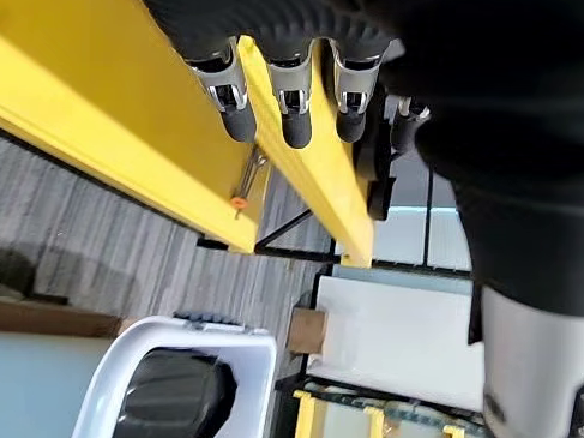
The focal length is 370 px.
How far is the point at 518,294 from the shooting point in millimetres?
60

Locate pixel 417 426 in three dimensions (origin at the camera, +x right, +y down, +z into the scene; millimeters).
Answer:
(603, 995, 1764)

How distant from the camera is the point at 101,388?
0.324 metres

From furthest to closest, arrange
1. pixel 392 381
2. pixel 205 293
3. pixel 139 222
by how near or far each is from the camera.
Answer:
1. pixel 392 381
2. pixel 205 293
3. pixel 139 222

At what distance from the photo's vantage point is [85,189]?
2.554 feet

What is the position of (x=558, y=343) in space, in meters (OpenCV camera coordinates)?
(0.043, 0.020, 0.059)

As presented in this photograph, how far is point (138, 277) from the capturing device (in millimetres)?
927

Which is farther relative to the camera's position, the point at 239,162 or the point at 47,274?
the point at 239,162

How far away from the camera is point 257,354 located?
64.7cm

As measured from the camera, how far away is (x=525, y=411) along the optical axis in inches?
2.62

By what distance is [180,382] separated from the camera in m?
0.489

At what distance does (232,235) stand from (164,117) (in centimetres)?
36.1

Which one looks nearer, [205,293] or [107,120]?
[107,120]

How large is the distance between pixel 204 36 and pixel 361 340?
79.03 inches

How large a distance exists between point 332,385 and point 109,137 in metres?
1.722

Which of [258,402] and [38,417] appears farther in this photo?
[258,402]

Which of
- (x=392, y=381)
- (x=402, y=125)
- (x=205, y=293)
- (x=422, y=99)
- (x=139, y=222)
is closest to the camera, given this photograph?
(x=422, y=99)

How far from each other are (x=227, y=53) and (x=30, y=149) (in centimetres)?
70.3

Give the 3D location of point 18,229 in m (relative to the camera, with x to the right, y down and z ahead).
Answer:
(-0.467, 0.019, 0.669)

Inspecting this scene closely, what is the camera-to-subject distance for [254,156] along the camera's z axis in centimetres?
101.5

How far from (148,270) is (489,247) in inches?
38.73

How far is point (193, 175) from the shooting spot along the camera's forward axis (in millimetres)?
798

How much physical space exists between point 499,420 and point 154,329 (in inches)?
14.15
